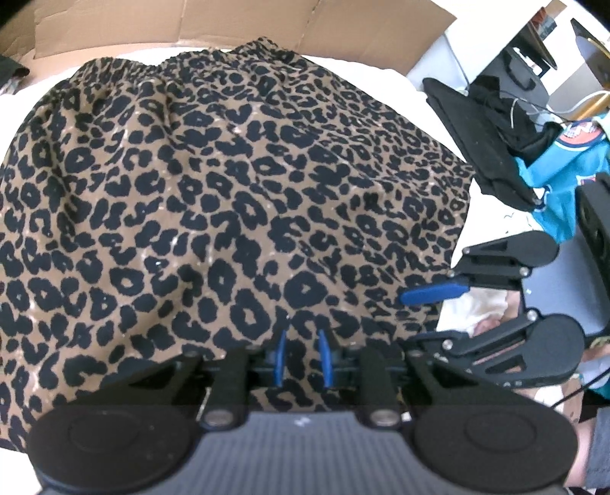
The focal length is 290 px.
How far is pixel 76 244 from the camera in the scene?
5.97 inches

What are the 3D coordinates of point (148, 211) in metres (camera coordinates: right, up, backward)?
(-0.117, 0.037, -0.182)

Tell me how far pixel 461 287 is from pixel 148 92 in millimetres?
328

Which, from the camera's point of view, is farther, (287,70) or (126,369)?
(287,70)

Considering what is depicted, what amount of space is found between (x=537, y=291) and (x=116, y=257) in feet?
0.958

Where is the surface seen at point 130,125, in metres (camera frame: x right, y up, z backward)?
(-0.152, 0.117, -0.187)

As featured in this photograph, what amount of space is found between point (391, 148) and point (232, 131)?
209 mm

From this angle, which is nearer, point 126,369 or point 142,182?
point 126,369

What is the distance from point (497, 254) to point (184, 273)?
0.232 meters

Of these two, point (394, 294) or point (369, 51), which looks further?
point (369, 51)

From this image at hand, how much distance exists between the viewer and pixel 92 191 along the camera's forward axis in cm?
17.0

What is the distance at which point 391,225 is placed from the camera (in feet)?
0.908

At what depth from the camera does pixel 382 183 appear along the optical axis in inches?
11.26

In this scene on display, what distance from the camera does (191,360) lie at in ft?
0.274

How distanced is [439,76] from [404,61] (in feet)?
0.426

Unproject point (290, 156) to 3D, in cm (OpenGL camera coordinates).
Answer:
(-1.6, 9.7, -24.8)

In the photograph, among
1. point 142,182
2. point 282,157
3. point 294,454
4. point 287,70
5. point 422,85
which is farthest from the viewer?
point 422,85

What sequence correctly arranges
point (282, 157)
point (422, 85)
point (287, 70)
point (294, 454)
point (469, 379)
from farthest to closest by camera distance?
point (422, 85) > point (287, 70) > point (282, 157) > point (469, 379) > point (294, 454)

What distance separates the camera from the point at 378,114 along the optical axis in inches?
14.28

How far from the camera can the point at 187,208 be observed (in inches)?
7.57

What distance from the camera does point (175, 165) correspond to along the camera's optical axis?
0.198 metres

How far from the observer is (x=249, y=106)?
0.243 m

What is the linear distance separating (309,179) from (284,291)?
109 mm
